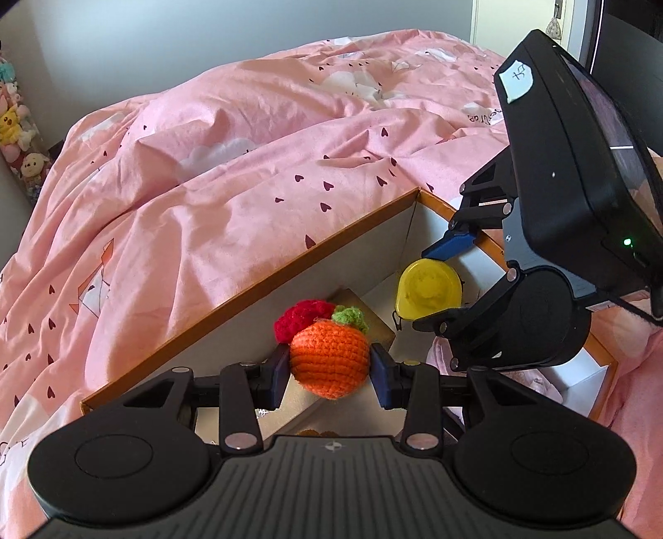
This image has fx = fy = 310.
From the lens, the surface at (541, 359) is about 0.10 m away.
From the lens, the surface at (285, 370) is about 0.13 m away.
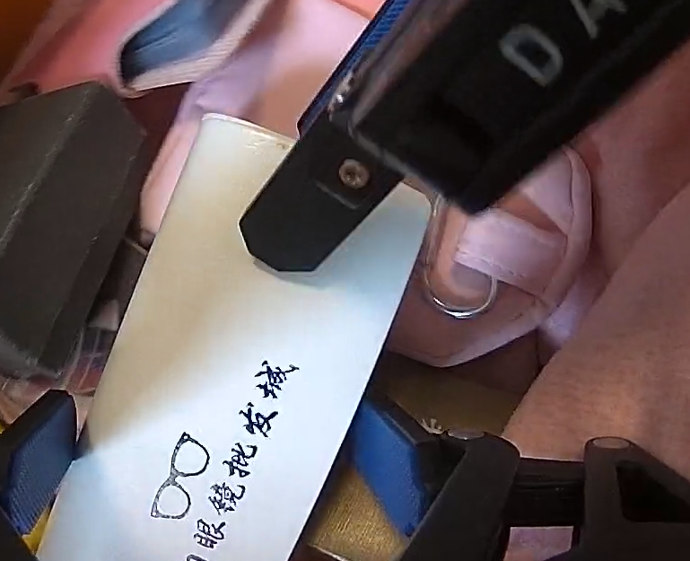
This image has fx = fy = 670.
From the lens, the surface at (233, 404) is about 0.13 m away.
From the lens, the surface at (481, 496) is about 0.09 m away.
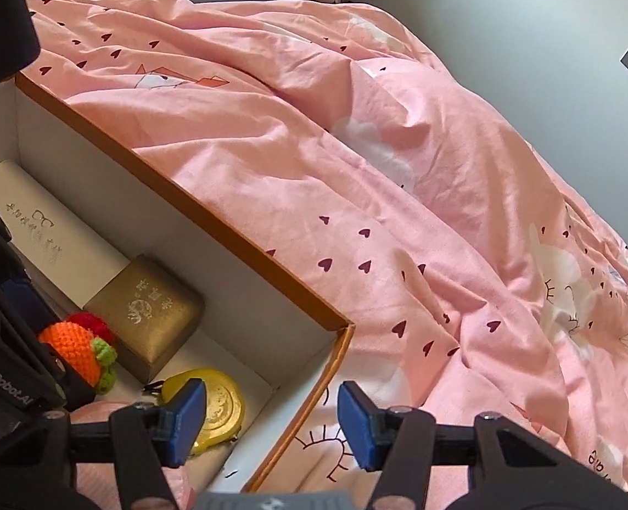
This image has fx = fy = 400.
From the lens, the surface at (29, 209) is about 0.25 m away.
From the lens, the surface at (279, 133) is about 0.44 m away.
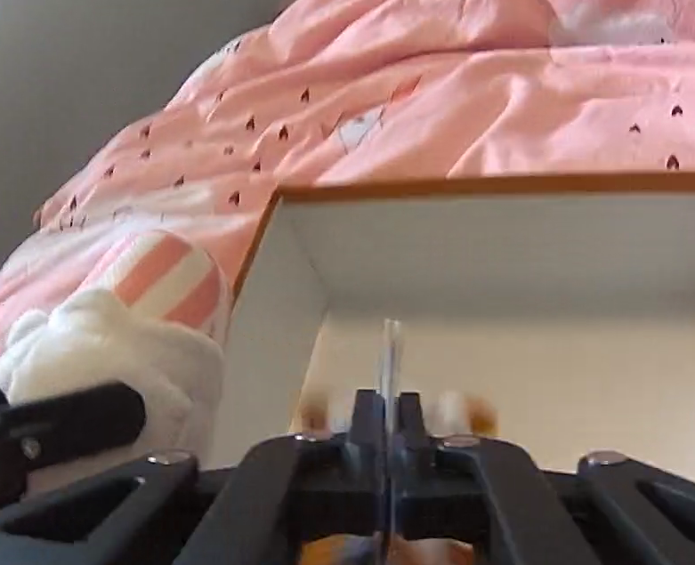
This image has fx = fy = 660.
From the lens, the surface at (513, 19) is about 0.66 m away.
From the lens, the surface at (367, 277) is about 0.47 m away.
